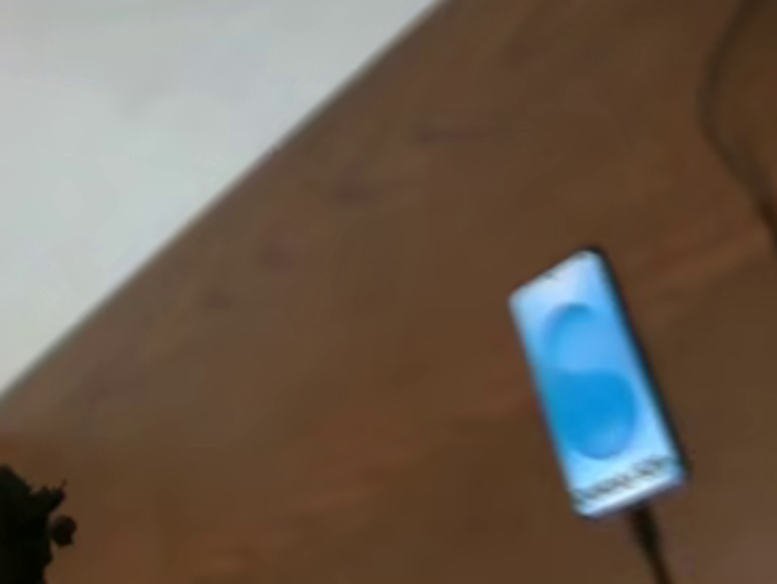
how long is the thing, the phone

I make the phone about 15.4 centimetres.

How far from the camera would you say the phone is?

Its depth is about 51.2 centimetres.

